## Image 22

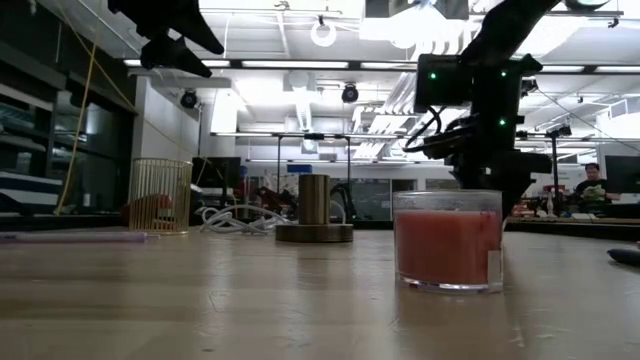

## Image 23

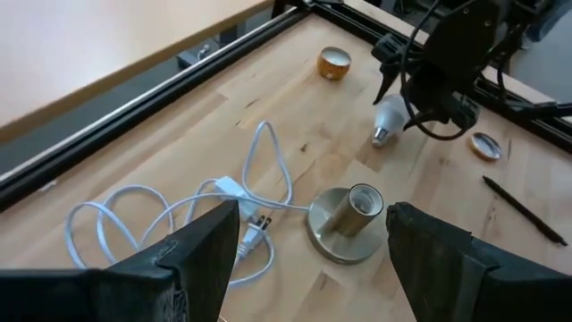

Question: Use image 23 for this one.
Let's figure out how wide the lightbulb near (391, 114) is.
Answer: about 2.1 inches

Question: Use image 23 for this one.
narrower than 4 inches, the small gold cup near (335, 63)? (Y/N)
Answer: Y

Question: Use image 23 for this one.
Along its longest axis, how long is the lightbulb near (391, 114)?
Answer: about 3.2 inches

